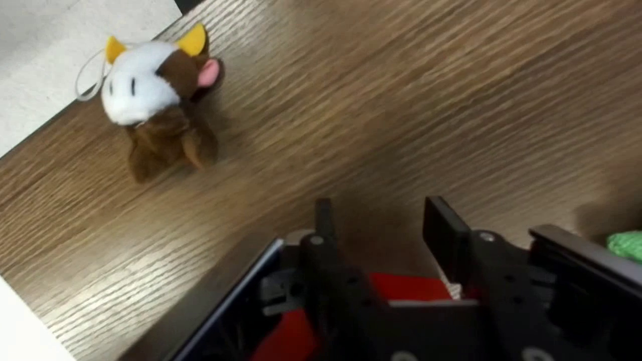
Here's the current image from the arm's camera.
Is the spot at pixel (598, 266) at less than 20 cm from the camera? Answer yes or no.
yes
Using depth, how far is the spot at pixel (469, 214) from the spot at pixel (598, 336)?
8 cm
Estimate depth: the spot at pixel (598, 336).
12 cm
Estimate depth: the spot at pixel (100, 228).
21 cm
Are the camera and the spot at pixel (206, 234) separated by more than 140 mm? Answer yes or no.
yes
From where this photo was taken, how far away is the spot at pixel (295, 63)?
17 cm
